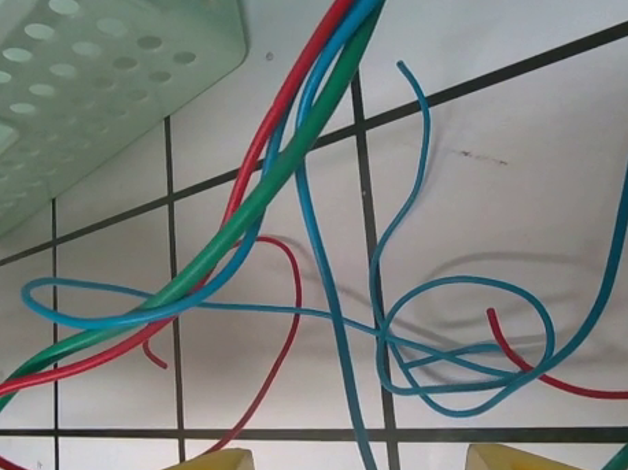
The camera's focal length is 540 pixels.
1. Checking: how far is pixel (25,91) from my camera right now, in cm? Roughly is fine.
20 centimeters
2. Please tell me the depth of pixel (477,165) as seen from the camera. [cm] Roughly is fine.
16 centimeters
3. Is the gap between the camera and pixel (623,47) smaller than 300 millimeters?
yes
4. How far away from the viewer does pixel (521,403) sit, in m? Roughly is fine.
0.14 meters
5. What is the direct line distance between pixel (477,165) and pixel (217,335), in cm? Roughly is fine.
12 centimeters
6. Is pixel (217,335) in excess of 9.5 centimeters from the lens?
yes
